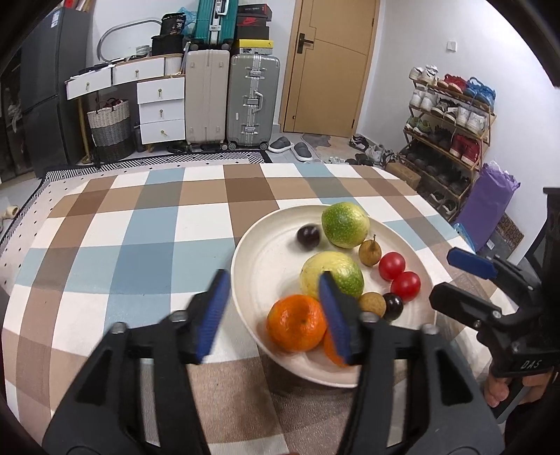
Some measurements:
What's the camera depth reading for the surface at (321,152)? 1729 mm
What's the camera depth reading for the surface at (377,123)? 1934 mm
What's the camera depth reading for the surface at (189,229)? 231 mm
